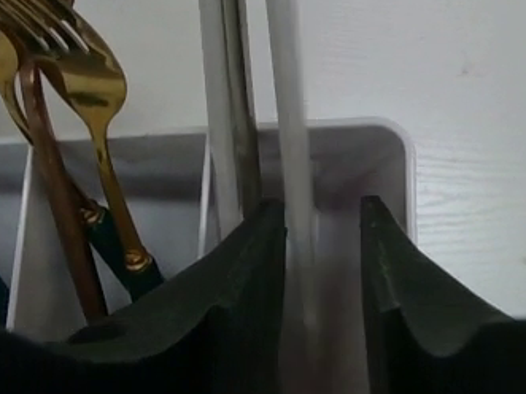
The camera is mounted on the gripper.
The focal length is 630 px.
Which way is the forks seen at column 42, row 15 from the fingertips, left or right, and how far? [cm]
6.5cm to the left

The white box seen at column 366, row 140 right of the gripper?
Yes

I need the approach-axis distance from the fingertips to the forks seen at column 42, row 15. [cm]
3.3cm

